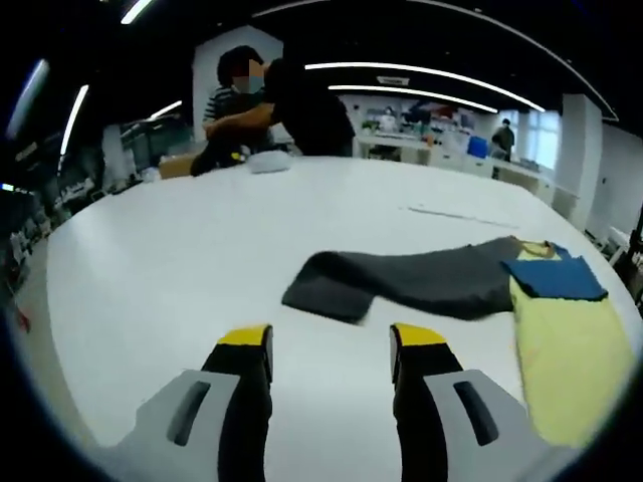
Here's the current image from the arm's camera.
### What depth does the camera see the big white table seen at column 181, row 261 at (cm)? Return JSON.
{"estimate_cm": 26.6}

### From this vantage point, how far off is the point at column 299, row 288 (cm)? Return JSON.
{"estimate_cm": 22.5}

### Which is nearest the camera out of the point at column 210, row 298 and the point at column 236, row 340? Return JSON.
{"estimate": "point at column 236, row 340"}

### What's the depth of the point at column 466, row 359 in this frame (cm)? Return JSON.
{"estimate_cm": 14.6}

